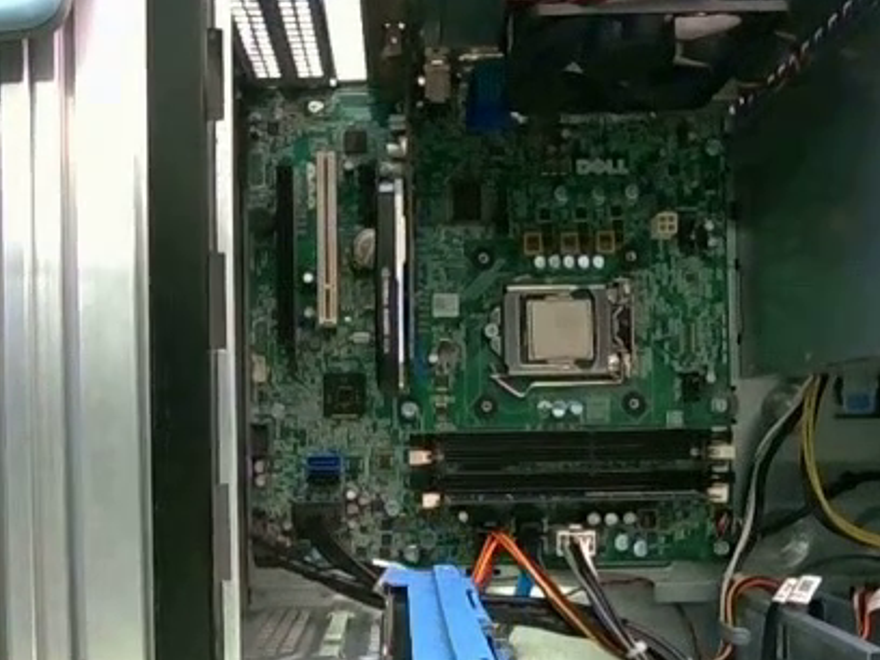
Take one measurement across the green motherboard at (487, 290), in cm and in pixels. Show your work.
Physical size ≈ 20.1 cm
Endpoints: (484, 530), (489, 133)
Apparent size = √((489 − 484)² + (530 − 133)²) = 397 px
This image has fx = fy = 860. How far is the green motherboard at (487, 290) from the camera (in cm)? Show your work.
Distance from the camera = focal length × physical size / apparent size = 860 × 20.1 / 397 = 43.5 cm
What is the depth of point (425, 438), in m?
0.416
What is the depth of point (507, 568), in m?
0.415
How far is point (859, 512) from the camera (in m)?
0.440
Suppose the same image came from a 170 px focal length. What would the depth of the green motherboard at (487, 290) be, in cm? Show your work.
Distance from the camera = focal length × physical size / apparent size = 170 × 20.1 / 397 = 8.6 cm
